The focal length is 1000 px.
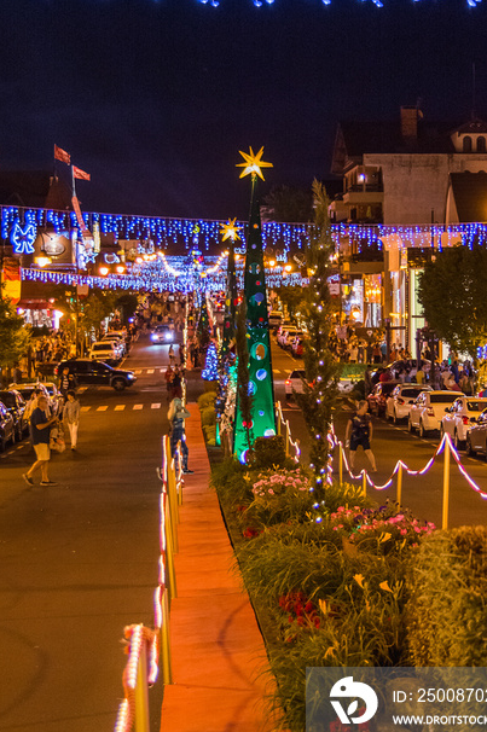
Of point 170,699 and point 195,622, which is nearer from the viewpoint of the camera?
point 170,699

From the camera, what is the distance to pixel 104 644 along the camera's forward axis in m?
9.00

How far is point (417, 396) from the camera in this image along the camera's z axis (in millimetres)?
33727

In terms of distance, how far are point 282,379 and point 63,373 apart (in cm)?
1216

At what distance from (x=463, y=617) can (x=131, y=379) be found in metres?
48.9

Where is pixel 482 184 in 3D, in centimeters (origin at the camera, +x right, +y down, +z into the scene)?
(1288, -979, 5361)

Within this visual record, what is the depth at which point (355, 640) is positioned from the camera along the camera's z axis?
21.0 feet

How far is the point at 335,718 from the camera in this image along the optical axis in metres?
5.68

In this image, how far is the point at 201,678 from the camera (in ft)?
24.5

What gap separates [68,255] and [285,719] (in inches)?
2040

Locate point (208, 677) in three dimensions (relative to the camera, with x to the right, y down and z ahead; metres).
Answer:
(-0.26, 2.35, 7.48)

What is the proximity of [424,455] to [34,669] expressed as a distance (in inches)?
697

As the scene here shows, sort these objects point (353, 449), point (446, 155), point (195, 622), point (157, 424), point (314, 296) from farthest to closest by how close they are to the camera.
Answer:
point (446, 155)
point (157, 424)
point (353, 449)
point (314, 296)
point (195, 622)

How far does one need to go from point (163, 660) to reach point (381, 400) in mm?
30918

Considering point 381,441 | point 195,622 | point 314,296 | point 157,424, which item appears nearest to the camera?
point 195,622

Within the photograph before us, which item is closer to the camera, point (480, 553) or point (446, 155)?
point (480, 553)

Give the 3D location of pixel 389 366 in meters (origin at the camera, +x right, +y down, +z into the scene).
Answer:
(6.85, 0.03, 46.61)

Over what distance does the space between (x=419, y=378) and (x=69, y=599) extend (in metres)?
31.9

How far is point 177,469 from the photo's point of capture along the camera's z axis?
19487mm

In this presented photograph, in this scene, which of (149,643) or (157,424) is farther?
(157,424)

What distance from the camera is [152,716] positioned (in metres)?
7.06

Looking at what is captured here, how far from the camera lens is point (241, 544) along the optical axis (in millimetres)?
11460

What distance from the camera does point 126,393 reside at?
5060cm
